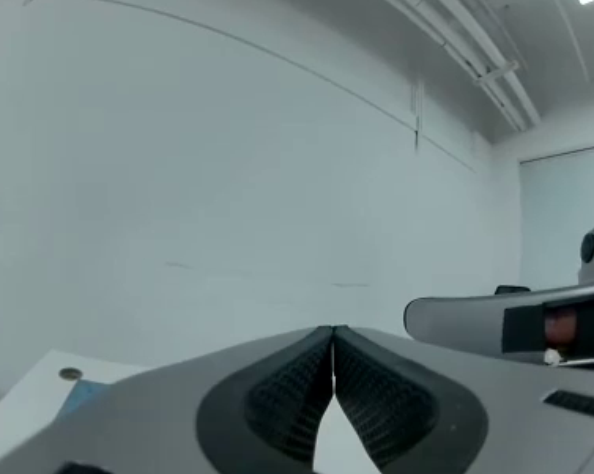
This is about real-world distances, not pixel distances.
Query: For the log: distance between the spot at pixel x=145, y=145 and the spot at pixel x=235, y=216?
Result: Approx. 18.3in.
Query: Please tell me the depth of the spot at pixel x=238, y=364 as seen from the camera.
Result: Approx. 3.1in.
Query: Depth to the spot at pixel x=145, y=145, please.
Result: Approx. 33.2in.
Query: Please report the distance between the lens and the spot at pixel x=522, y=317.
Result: Approx. 3.0in.
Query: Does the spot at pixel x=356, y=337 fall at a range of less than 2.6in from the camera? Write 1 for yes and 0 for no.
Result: 0
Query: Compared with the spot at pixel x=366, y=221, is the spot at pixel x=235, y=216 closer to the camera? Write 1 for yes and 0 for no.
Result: 1
